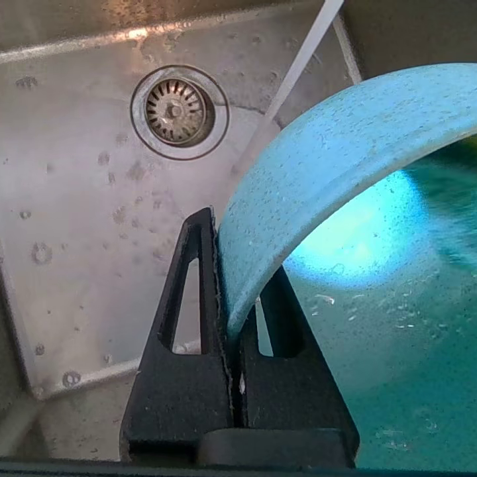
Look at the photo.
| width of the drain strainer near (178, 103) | 11.7 centimetres |
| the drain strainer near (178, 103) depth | 52.0 centimetres |
